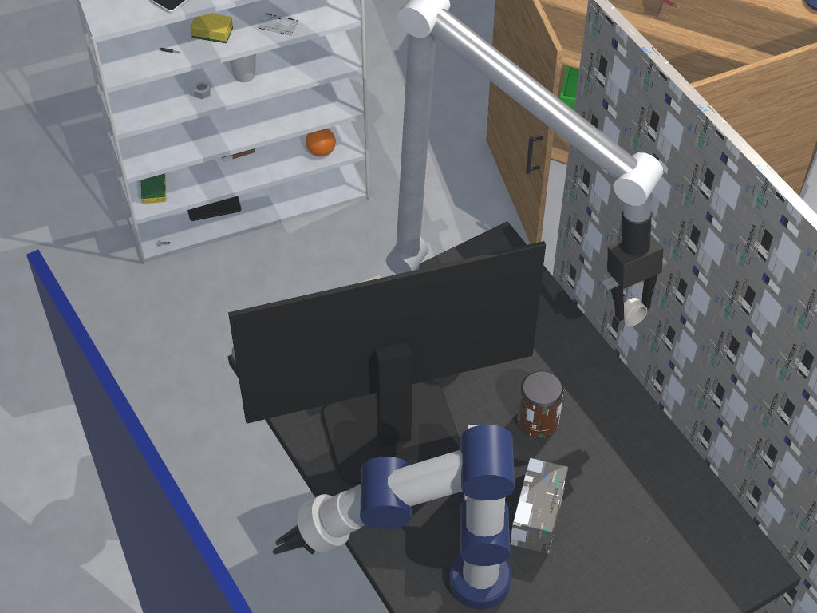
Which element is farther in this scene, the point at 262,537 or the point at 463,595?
the point at 262,537

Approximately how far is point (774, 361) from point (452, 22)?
0.830 meters

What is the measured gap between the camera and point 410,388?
101.40 inches

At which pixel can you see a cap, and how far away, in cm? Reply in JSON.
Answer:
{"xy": [633, 311], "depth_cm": 258.0}

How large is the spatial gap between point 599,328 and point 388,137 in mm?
1352

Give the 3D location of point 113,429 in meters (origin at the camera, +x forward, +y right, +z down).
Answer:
(2.333, -0.445, 0.186)

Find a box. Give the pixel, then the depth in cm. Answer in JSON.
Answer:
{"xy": [538, 505], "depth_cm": 256.0}

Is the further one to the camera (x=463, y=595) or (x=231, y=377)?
(x=231, y=377)

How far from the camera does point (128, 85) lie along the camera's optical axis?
3.584 m

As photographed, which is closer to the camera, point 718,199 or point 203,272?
point 718,199

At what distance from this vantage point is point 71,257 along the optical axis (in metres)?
4.113

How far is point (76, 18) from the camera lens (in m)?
4.637

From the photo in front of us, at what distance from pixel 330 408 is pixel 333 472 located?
4.97 inches

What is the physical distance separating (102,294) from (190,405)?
0.427m

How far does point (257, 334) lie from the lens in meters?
2.379

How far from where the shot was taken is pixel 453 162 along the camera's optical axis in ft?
14.139

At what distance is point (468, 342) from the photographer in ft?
8.411

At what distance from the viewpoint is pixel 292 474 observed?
12.240 feet

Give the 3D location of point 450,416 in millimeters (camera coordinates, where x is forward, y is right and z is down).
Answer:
(2741, 74, 194)
